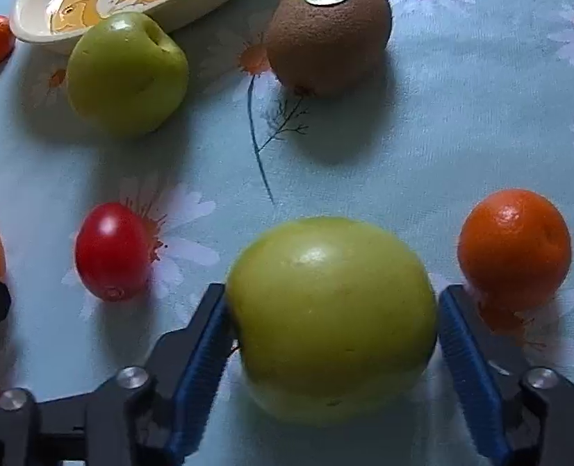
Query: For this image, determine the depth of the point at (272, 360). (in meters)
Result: 0.094m.
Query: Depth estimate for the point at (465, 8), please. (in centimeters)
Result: 18.0cm.
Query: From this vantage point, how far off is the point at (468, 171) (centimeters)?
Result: 14.7cm.
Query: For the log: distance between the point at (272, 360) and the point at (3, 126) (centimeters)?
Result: 22.7cm.
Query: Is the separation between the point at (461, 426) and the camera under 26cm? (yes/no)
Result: Yes.
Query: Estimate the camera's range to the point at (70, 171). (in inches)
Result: 7.3in.
